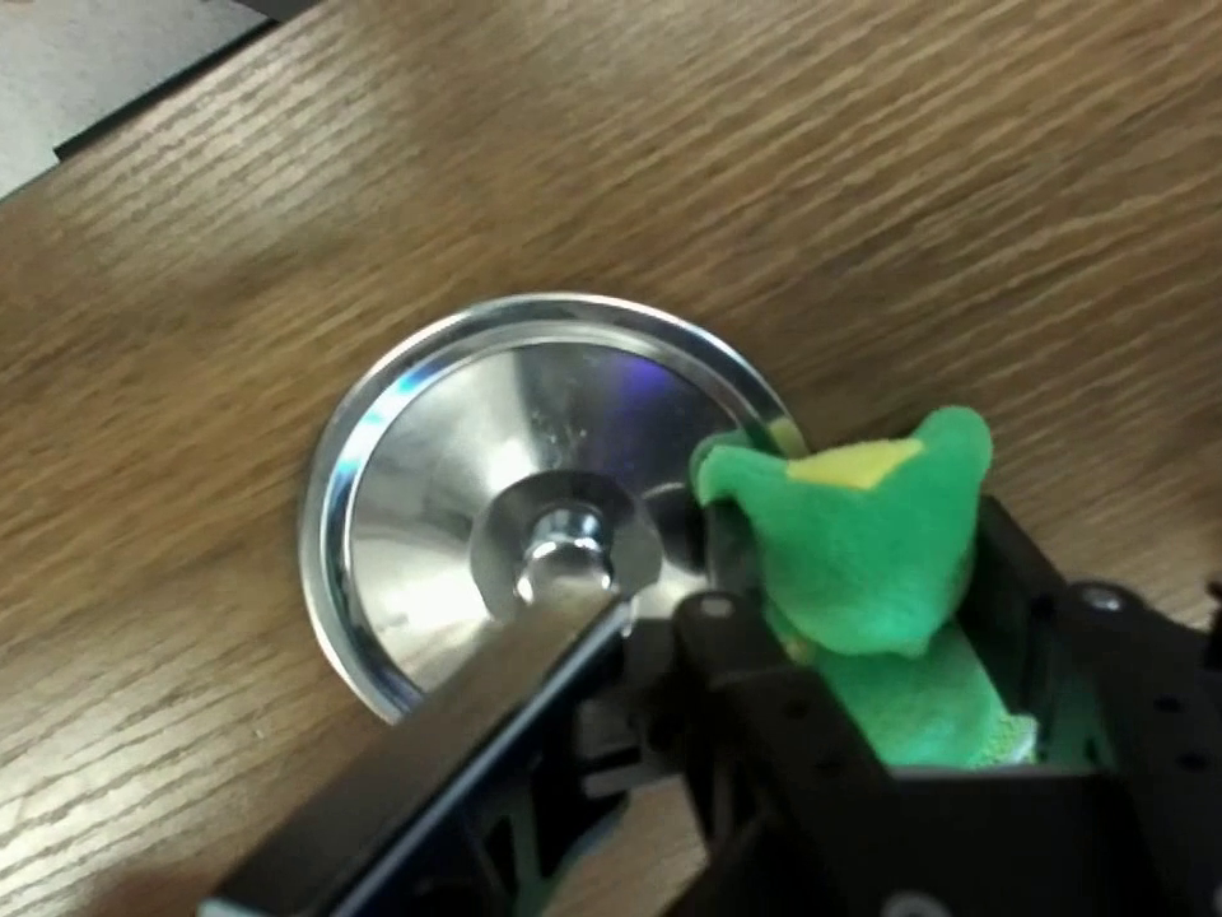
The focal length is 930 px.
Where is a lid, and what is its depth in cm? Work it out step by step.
Location: (498, 494)
Edges: (300, 564), (766, 385)
Size in pixels = sqrt((766 - 300)^2 + (564 - 385)^2) = 499 px
Physical size: about 9.7 cm
Distance from the camera = focal length * physical size / size in pixels = 930 * 9.7 / 499 = 18.1 cm
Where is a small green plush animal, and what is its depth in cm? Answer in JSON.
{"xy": [861, 511], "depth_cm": 14.6}
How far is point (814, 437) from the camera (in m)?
0.184
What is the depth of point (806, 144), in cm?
16.8
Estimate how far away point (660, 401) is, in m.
0.177
